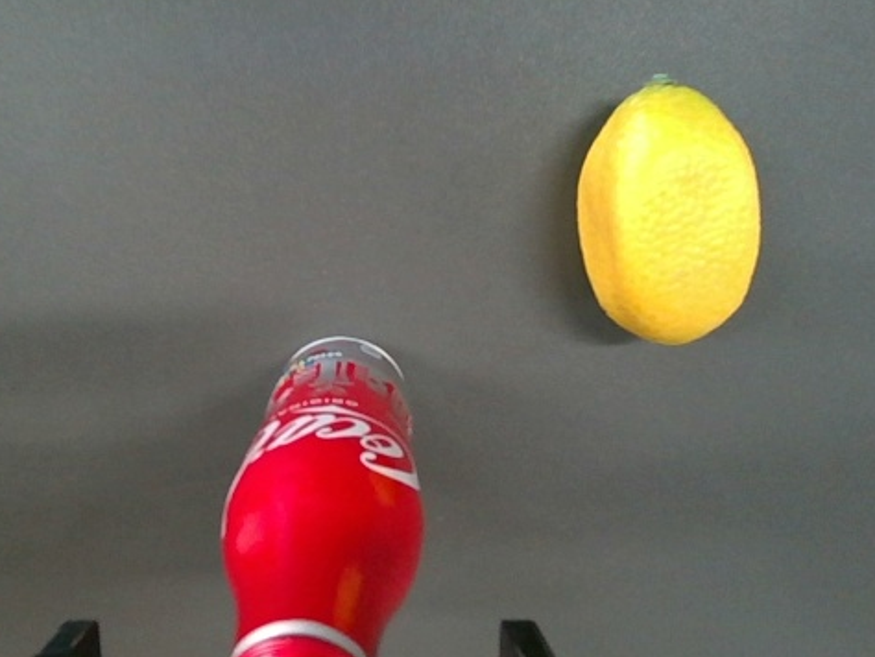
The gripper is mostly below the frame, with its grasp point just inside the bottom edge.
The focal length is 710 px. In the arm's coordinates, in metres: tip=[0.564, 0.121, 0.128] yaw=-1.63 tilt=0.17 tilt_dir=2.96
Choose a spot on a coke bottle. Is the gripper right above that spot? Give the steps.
Coke bottle: at (314, 574)
Where the gripper would land: (292, 636)
Gap right in the picture ~ 0.007 m
Gap up in the picture ~ 0.023 m
Picture right, in the arm's axes = (cos(yaw), sin(yaw)) = (cos(-1.63), sin(-1.63)) = (-0.059, -0.998)
Picture up, in the arm's axes = (-sin(yaw), cos(yaw)) = (0.998, -0.059)
Move = gap right * picture right + gap up * picture up = 0.007 * (-0.059, -0.998) + 0.023 * (0.998, -0.059) = (0.023, -0.008) m
New position = tip + move = (0.564, 0.121) + (0.023, -0.008) = (0.587, 0.113) m
Distance to move = sqrt(0.023**2 + (-0.008)**2) = 0.024 m
Lined up (within 0.02 m)? 0.024 >= 0.02, so no
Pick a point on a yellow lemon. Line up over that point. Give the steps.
Yellow lemon: at (667, 211)
Where the gripper would land: (292, 636)
Gap right in the picture ~ 0.110 m
Gap up in the picture ~ 0.085 m
Picture right, in the arm's axes = (cos(yaw), sin(yaw)) = (cos(-1.63), sin(-1.63)) = (-0.059, -0.998)
Picture up, in the arm's axes = (-sin(yaw), cos(yaw)) = (0.998, -0.059)
Move = gap right * picture right + gap up * picture up = 0.110 * (-0.059, -0.998) + 0.085 * (0.998, -0.059) = (0.078, -0.115) m
New position = tip + move = (0.564, 0.121) + (0.078, -0.115) = (0.642, 0.006) m
Distance to move = sqrt(0.078**2 + (-0.115)**2) = 0.139 m
Lined up to begin with (within 0.02 m)? 0.139 >= 0.02, so no
